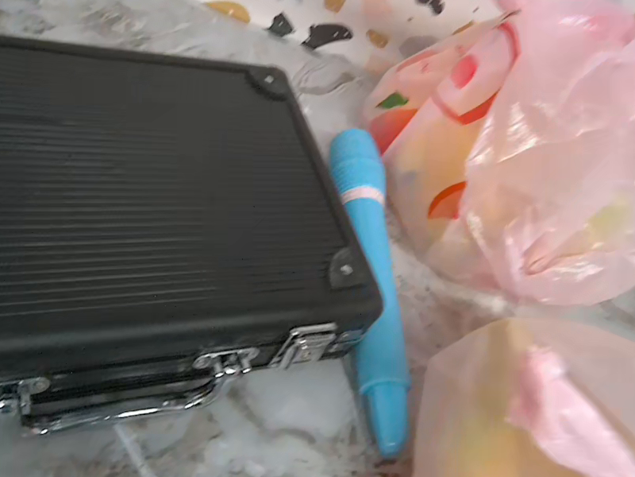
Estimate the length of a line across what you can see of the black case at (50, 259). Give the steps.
Actual span ≈ 20.9 cm
Edges: (31, 427), (75, 46)
Span in the image = √((75 - 31)² + (427 - 46)²) = 384 px
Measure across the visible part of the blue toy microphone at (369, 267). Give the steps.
Actual span ≈ 22.4 cm
Edges: (352, 130), (393, 457)
Span in the image = √((393 - 352)² + (457 - 130)²) = 330 px
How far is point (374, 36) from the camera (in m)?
0.564
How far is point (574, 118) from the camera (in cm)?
32.3
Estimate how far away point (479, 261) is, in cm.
36.6
